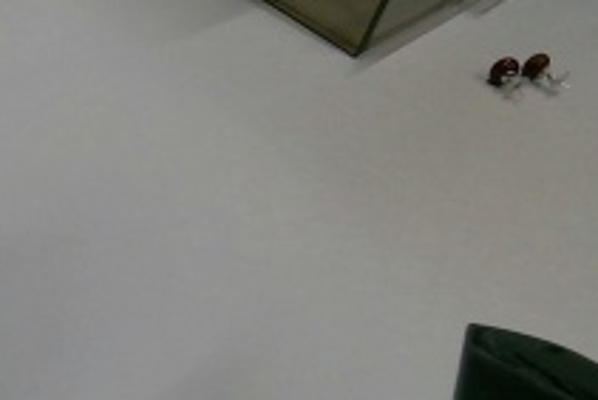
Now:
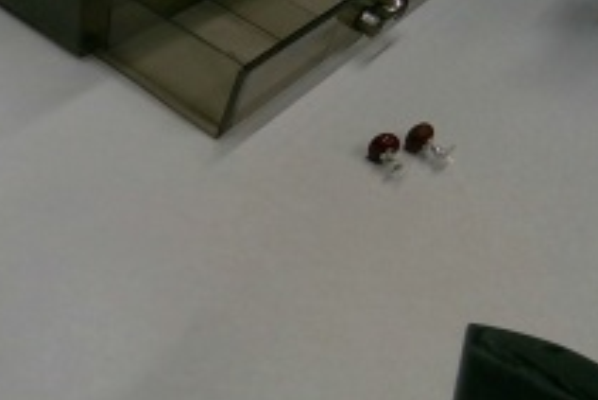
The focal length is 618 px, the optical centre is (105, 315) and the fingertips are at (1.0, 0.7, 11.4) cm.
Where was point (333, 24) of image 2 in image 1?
out of view
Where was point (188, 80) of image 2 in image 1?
[329, 12]
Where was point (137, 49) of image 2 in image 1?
out of view
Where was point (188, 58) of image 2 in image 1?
out of view
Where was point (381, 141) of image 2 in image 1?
[503, 64]
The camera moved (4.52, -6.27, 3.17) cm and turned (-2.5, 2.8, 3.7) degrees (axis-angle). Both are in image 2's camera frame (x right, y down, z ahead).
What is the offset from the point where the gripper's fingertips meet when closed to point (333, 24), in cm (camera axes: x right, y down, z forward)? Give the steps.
Match in image 1: out of view, so can't triangulate
Estimated depth ≈ 25.1 cm
Right of the camera ≈ 9.3 cm
Down from the camera ≈ -12.0 cm
Offset = (right, down, depth) - fingertips = (9.3, -12.0, 25.1) - (1.0, 0.7, 11.4) = (8.3, -12.7, 13.7) cm
Is that point where the fingertips would close? no
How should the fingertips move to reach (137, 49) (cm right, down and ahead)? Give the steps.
Match in image 1: out of view, so can't triangulate
Estimated depth ≈ 24.4 cm
Right of the camera = (x - centre x) * depth / focal length = (137 - 105) * 24.4 / 618 = 1.3 cm
Down from the camera = (y - centre y) * depth / focal length = (49 - 315) * 24.4 / 618 = -10.5 cm
Offset = (right, down, depth) - fingertips = (1.3, -10.5, 24.4) - (1.0, 0.7, 11.4) = (0.3, -11.2, 13.0) cm
Is that point where the fingertips would close? no
